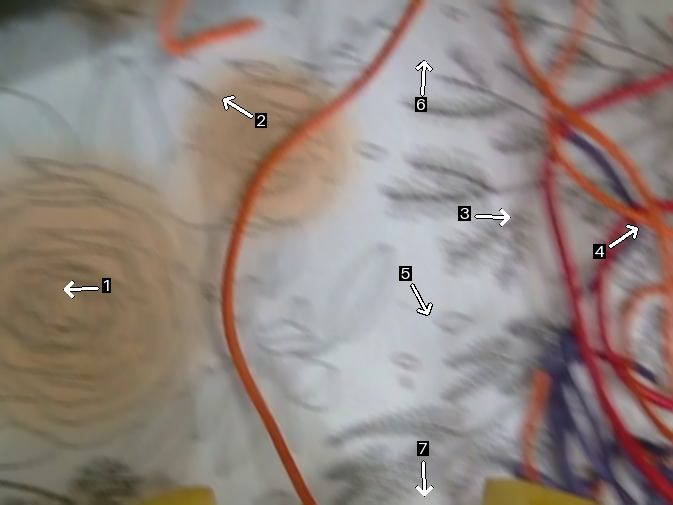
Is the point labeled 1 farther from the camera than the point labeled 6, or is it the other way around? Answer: the point labeled 6
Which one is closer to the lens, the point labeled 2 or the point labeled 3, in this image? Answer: the point labeled 2
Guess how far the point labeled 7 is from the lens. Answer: 112 mm
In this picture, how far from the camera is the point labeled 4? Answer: 144 mm
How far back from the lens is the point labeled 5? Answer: 118 mm
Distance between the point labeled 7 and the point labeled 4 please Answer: 81 mm
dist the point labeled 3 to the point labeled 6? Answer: 36 mm
